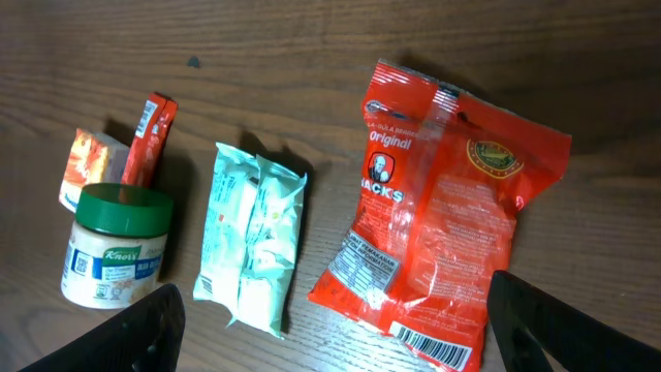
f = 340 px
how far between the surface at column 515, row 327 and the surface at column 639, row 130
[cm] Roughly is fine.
16 centimeters
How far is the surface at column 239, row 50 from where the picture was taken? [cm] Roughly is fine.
27 centimeters
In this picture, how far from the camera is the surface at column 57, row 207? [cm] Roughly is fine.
36 centimeters
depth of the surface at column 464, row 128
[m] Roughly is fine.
0.18 meters
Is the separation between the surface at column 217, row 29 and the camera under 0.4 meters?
yes
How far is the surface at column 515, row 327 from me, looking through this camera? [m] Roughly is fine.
0.08 meters
